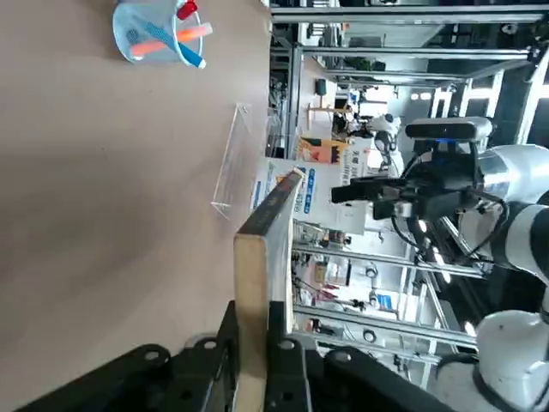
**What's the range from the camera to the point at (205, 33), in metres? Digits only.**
0.518

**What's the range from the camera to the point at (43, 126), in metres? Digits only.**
0.388

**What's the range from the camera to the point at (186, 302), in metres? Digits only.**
0.810

